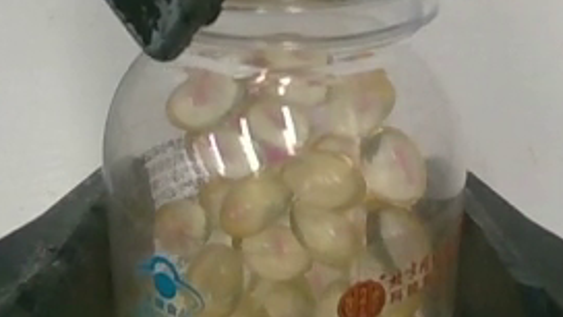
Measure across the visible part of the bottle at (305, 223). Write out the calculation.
True size ≈ 4.8 cm
Edges: (109, 227), (459, 220)
Size in the image = √((459 − 109)² + (227 − 220)²) = 350 px
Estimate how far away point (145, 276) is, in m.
0.10
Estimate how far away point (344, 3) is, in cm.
9.3
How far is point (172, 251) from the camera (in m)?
0.10
